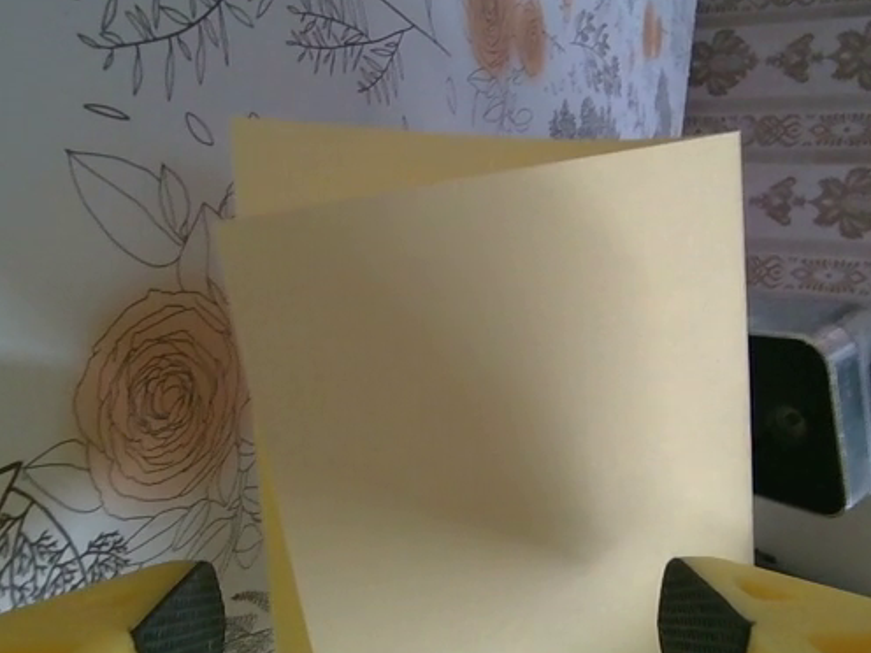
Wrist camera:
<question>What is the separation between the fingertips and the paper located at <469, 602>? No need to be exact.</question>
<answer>about 2 centimeters</answer>
